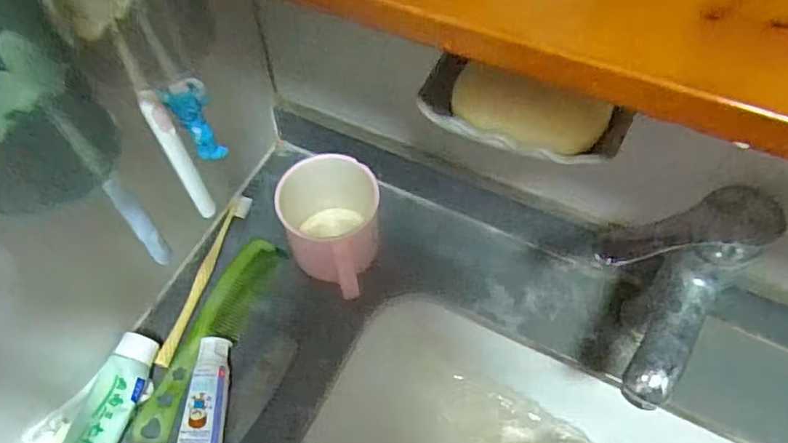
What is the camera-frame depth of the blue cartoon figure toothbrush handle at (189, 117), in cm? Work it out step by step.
Opposite edges: (178, 81), (214, 160)
Physical size across the line of sight ~ 5.3 cm
Apparent size = sqrt((214 - 178)**2 + (160 - 81)**2) = 87 px
Focal length ~ 570 px
Depth = focal length * physical size / apparent size = 570 * 5.3 / 87 = 34.7 cm
